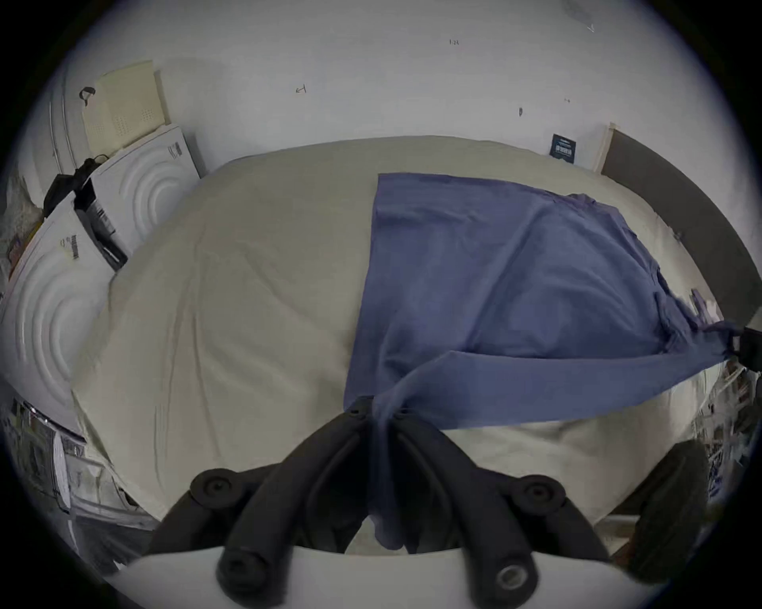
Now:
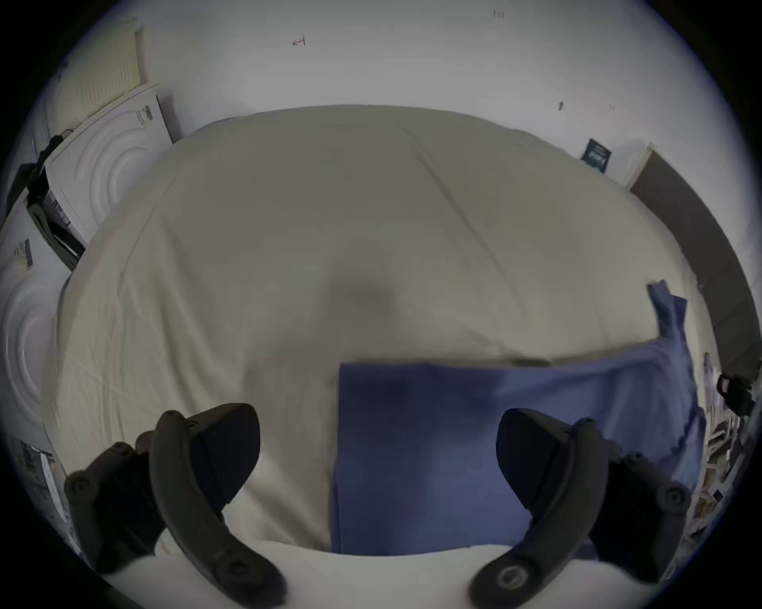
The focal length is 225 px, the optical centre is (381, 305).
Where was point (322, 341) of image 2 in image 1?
[351, 245]
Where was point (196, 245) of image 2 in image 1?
[265, 223]
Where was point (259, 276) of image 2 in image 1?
[313, 229]
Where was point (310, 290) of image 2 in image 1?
[343, 230]
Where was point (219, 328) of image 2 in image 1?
[292, 250]
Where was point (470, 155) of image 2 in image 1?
[436, 165]
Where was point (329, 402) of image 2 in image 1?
[356, 265]
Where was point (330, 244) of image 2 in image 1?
[350, 213]
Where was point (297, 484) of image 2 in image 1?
[338, 302]
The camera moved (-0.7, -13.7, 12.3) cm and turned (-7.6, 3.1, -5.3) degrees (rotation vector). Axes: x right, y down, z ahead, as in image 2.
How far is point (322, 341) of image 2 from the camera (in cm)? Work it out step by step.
Match in image 1: (351, 245)
Lens distortion: small
Corrected for the turn = (351, 245) rotated by (7.6, -3.1, 5.3) degrees = (344, 208)
Parallax in y = 208 - 341 = -133 px
Pixels from centre = 208 - 305 = -97 px
Depth = (focal length * move down - pixels from centre * move ahead) / parallax = (225 * (-13.7) - (-97) * 12.3) / (-133) = (-3082.5 - (-1193.1)) / (-133) = -1889.4 / (-133) = 14.2 cm
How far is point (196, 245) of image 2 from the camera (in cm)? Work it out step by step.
Match in image 1: (265, 223)
Lens distortion: too large to triangulate
Depth: about 17.7 cm
